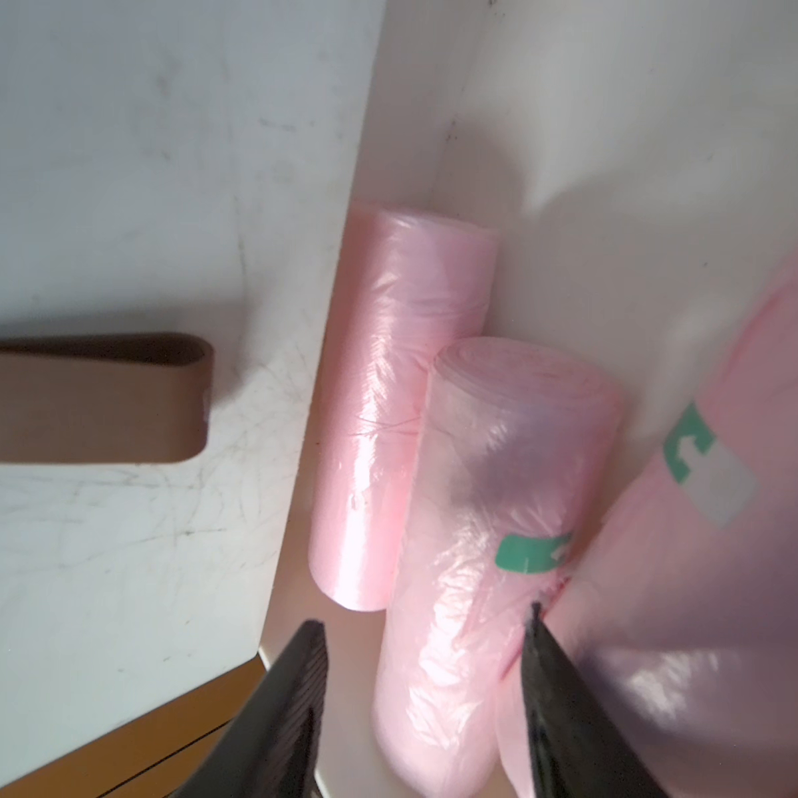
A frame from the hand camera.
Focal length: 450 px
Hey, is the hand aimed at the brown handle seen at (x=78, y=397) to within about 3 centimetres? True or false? false
